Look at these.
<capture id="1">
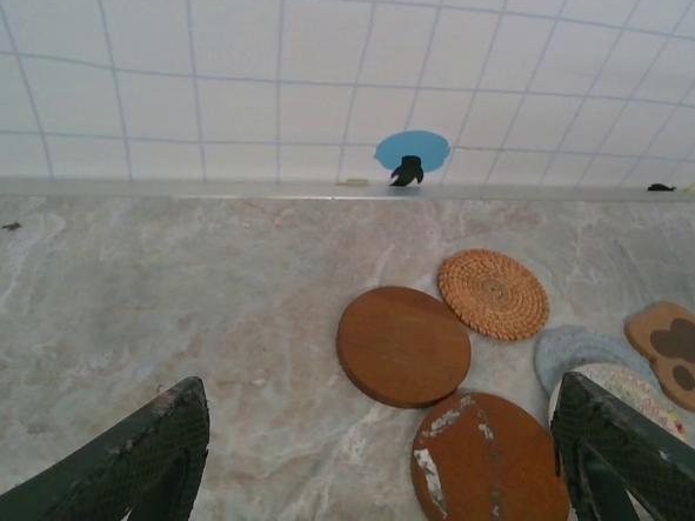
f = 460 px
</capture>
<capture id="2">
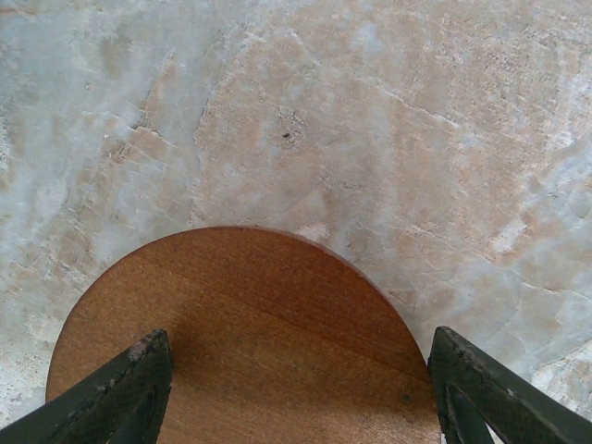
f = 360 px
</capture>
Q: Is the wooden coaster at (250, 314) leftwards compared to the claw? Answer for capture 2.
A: Yes.
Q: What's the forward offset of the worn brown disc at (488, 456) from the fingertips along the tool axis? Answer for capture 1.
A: Approximately 143 mm.
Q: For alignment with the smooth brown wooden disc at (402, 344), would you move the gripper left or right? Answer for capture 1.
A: Right, as far as I can tell.
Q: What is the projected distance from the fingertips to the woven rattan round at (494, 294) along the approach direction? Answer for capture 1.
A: About 293 mm, forward only.
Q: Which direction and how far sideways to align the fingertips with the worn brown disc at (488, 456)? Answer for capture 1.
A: My estimate is 77 mm to the right.
